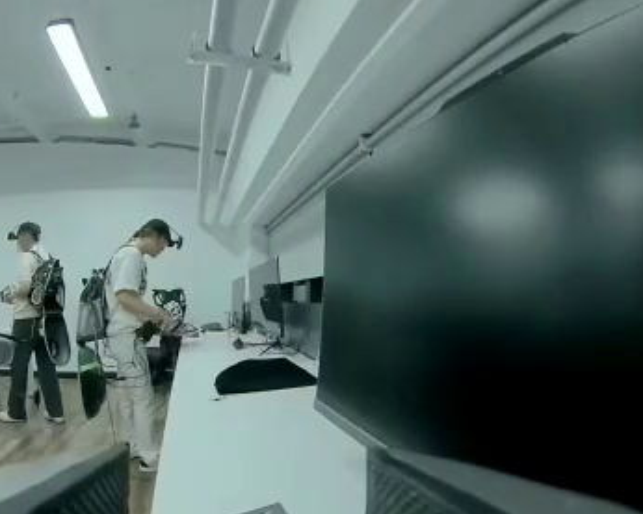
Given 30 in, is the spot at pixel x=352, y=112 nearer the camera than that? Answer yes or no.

No

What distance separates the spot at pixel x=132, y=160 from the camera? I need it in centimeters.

336.1

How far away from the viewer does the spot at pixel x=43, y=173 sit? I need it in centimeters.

270.7

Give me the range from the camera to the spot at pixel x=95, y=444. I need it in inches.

50.2

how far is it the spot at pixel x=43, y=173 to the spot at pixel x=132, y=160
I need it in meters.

1.340

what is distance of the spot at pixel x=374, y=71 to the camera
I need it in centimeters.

99.3

